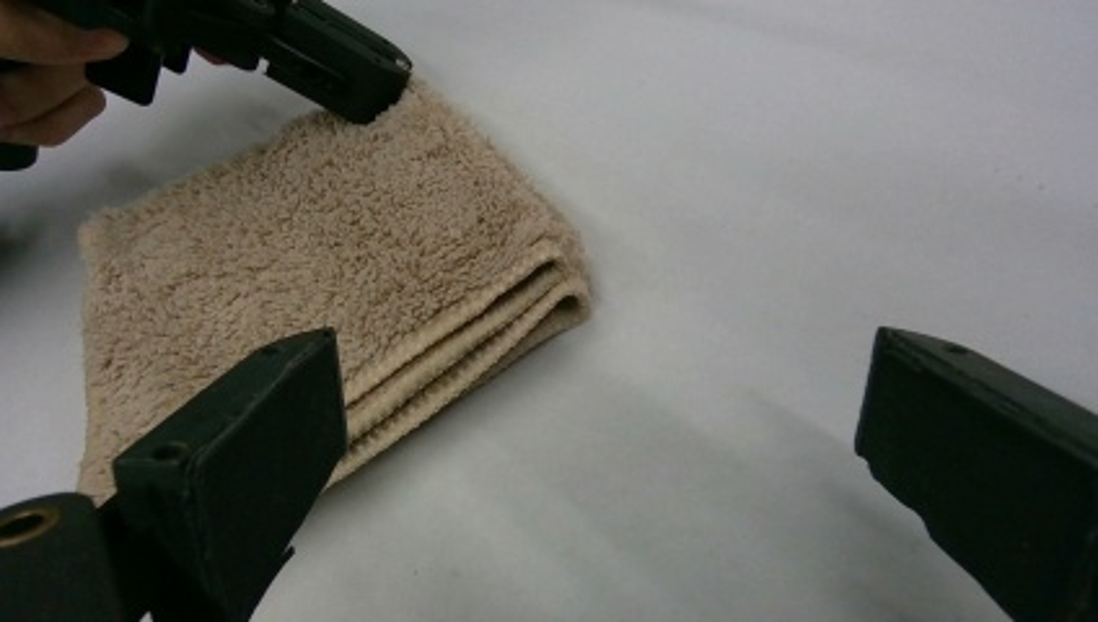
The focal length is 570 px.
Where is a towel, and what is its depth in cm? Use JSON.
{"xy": [324, 260], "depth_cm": 15.6}
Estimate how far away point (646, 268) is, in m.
0.15
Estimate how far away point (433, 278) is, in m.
0.14
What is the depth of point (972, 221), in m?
0.13
